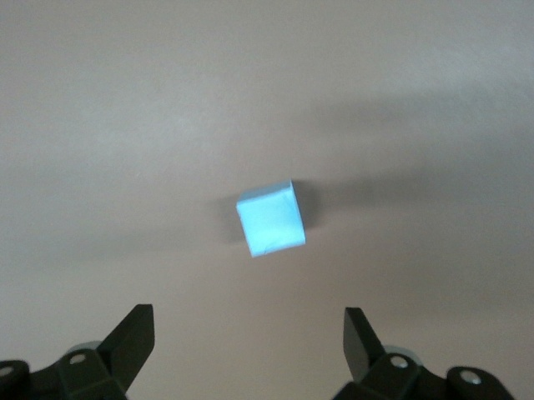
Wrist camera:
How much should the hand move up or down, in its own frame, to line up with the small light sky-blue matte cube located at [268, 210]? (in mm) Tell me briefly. Move 41 mm up.
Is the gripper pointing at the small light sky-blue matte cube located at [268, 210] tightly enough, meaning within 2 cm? Nope.
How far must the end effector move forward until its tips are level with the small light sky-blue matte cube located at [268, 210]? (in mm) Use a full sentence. The remaining forward travel before the fingers are even with the small light sky-blue matte cube located at [268, 210] is 168 mm.
